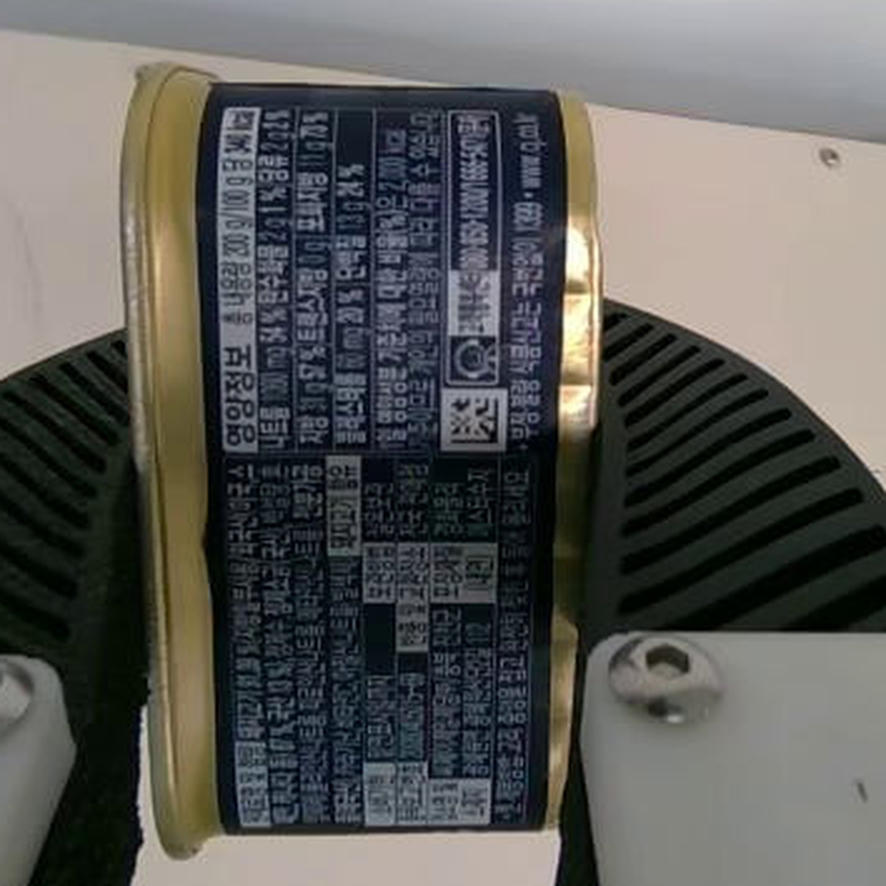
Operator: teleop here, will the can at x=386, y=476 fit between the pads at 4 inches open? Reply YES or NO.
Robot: YES
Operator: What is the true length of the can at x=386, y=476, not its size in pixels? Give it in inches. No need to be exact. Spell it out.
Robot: Three inches
